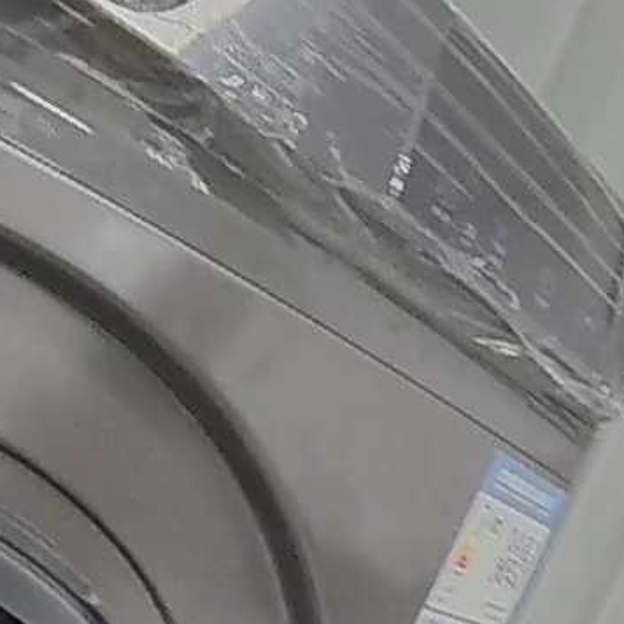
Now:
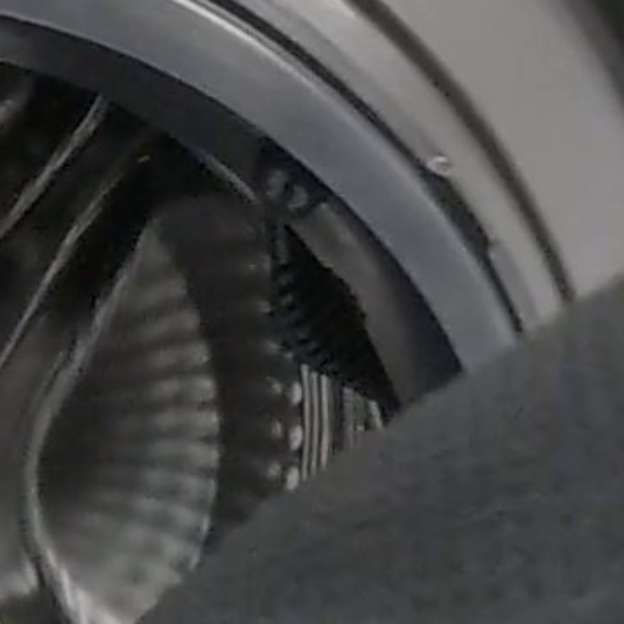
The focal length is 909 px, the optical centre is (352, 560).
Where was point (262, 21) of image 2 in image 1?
out of view
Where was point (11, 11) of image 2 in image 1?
out of view
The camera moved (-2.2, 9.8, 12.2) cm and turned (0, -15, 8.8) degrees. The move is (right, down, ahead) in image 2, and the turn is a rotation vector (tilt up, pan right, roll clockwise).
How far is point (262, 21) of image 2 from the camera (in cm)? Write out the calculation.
In image 1: out of view, so can't triangulate
Depth ≈ 14.8 cm
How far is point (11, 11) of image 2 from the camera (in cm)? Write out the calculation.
In image 1: out of view, so can't triangulate
Depth ≈ 12.7 cm
